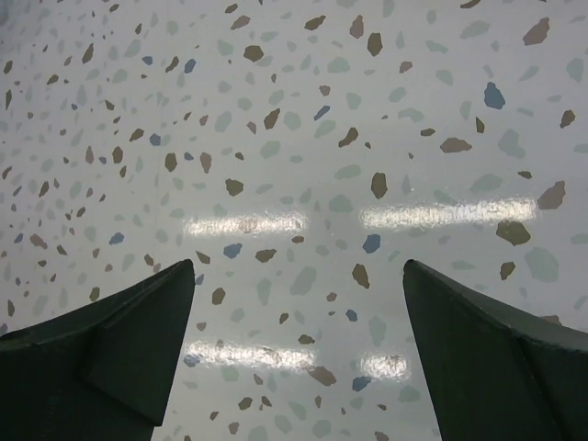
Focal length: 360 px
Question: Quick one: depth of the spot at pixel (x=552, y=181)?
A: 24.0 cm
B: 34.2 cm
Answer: A: 24.0 cm

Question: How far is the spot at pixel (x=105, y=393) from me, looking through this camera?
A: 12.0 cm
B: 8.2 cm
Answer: B: 8.2 cm

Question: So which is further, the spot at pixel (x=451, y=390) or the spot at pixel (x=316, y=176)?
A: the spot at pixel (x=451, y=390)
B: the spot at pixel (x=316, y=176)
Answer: B: the spot at pixel (x=316, y=176)

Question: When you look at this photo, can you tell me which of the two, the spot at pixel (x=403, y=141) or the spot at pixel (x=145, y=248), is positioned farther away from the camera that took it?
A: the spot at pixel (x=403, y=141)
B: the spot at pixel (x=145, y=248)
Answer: B: the spot at pixel (x=145, y=248)

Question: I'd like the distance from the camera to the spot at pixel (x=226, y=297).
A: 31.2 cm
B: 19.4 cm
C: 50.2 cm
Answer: A: 31.2 cm

